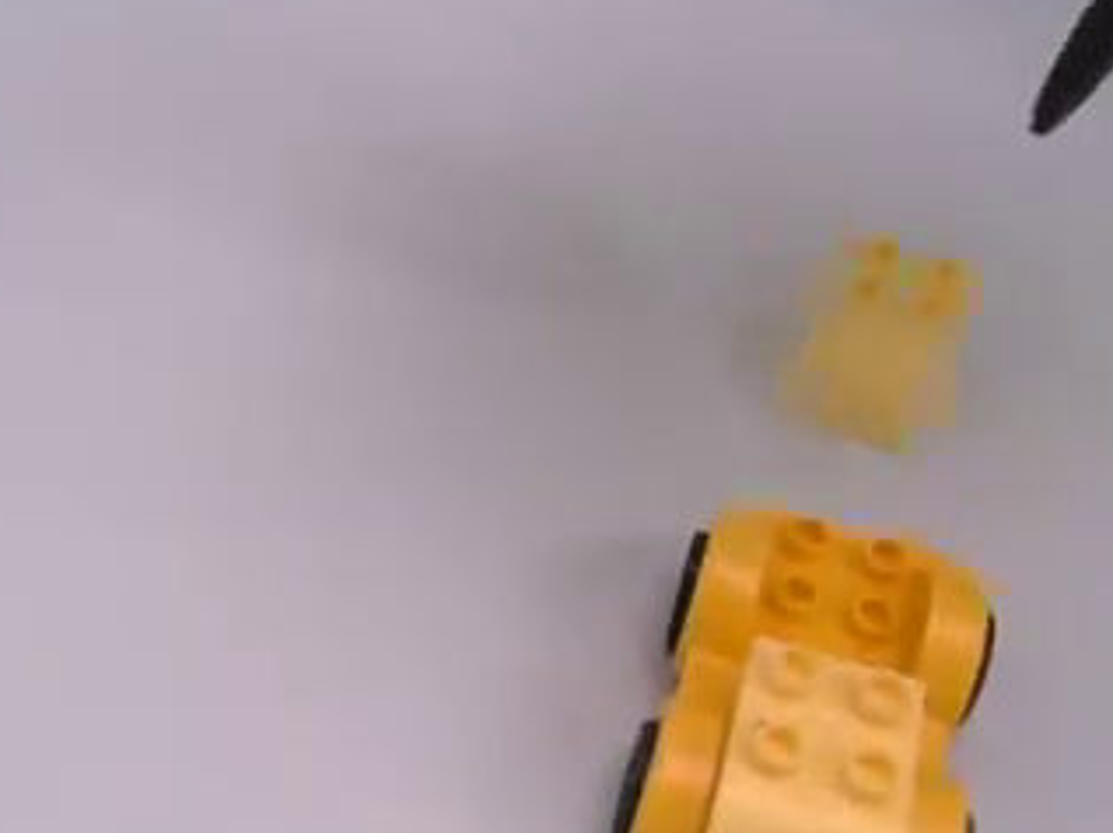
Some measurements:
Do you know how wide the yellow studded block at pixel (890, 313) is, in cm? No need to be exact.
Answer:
4cm
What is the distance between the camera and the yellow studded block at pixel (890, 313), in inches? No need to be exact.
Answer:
13in
